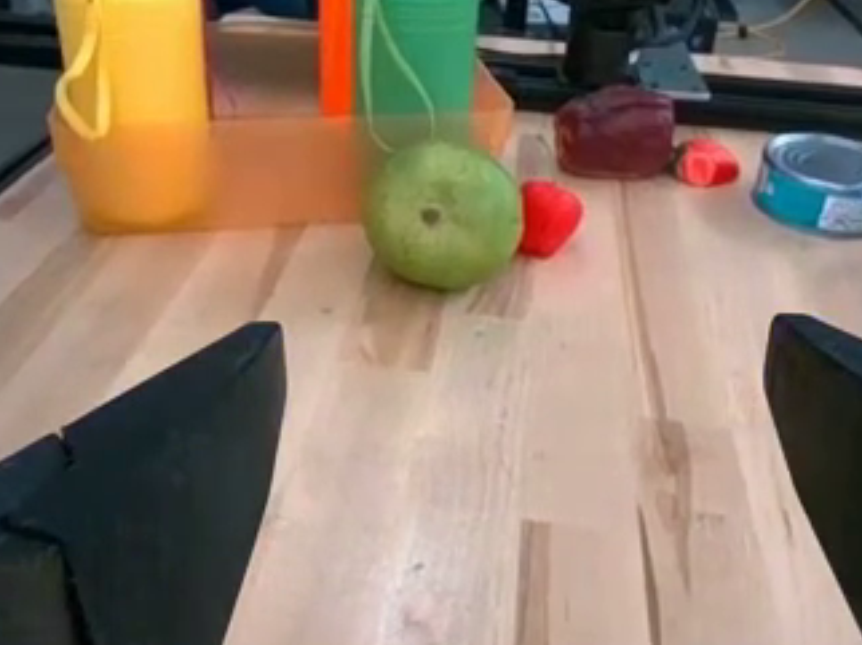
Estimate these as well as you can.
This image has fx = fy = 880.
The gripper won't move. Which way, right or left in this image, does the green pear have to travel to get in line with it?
right
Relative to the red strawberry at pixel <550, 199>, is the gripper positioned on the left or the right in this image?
left
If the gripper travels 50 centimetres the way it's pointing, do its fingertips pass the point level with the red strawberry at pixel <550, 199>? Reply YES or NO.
YES
